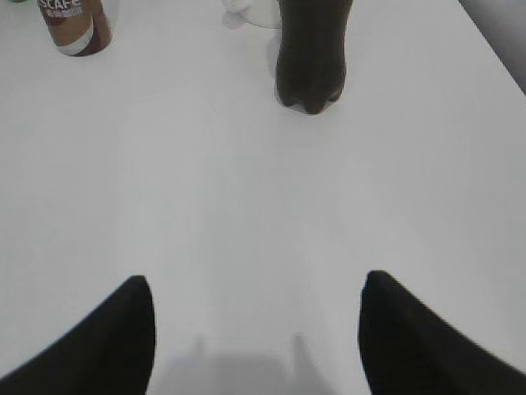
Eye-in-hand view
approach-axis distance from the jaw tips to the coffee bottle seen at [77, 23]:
13.7 in.
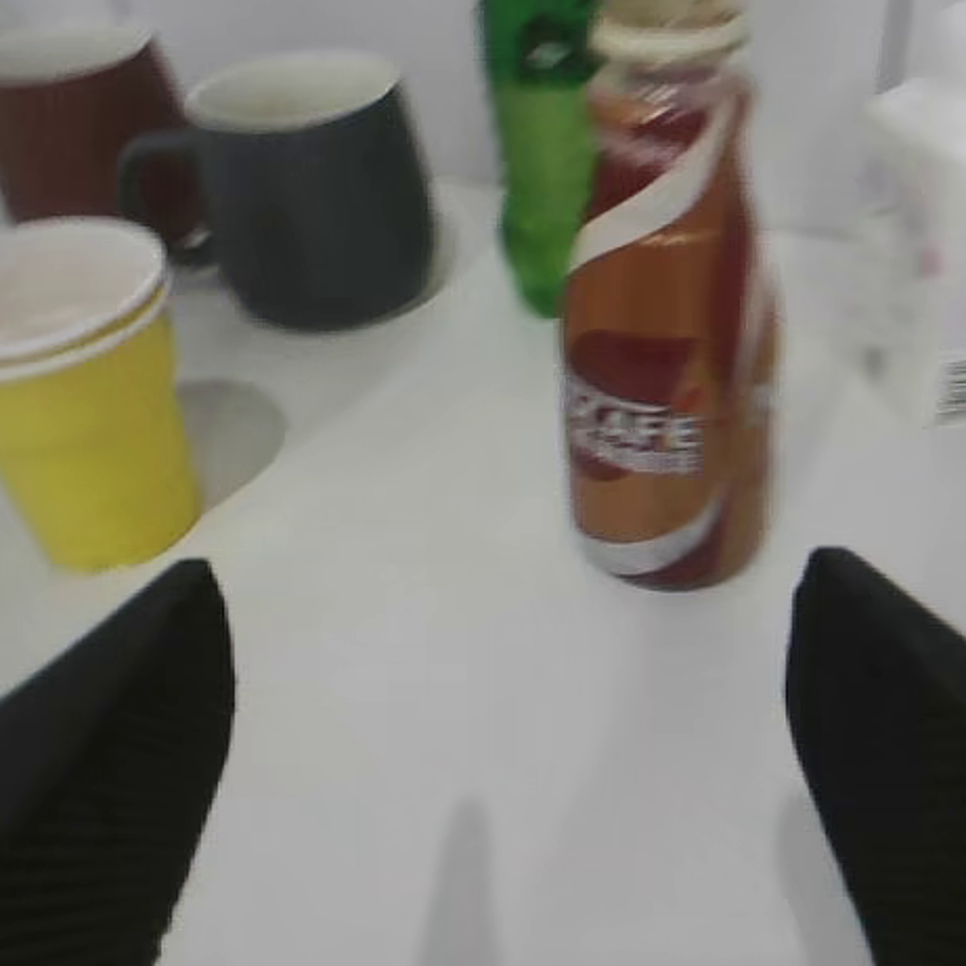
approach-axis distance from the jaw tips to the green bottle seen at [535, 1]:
8.5 in.
